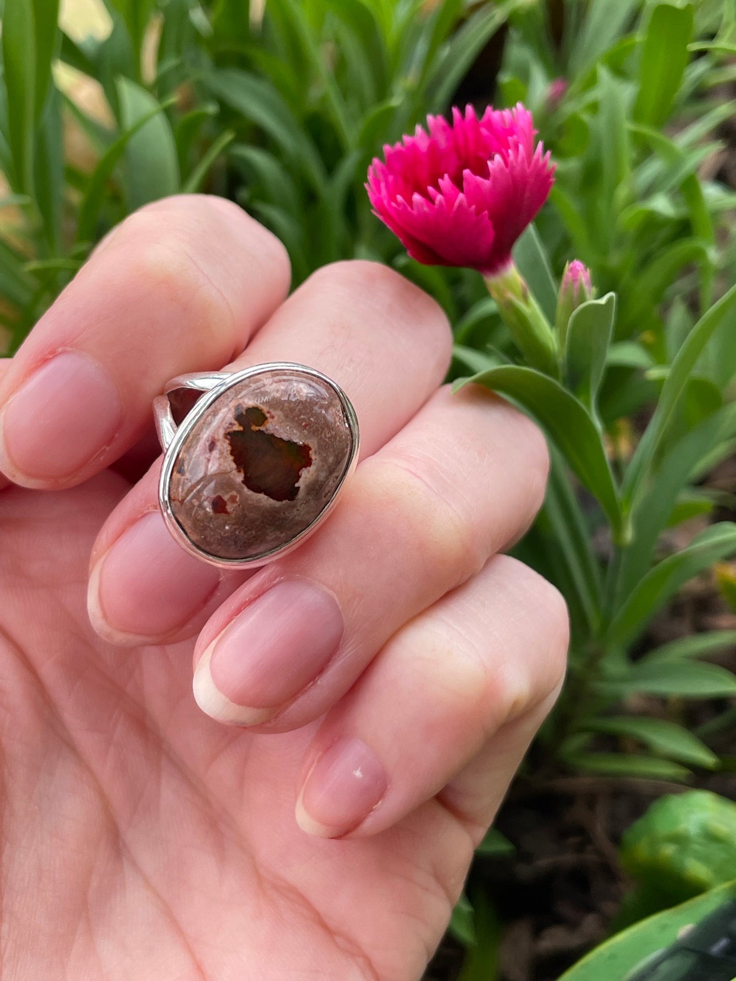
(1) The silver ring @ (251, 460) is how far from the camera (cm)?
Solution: I'd say 13.8 cm.
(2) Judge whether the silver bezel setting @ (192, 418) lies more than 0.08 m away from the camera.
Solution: yep
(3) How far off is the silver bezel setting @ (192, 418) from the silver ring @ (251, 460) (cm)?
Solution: Best guess: 0.8 cm.
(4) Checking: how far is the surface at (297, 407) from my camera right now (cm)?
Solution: 14.1 cm or so.
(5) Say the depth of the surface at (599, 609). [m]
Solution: Estimated at 0.207 m.
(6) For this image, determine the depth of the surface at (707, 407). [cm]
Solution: That's 19.1 cm.
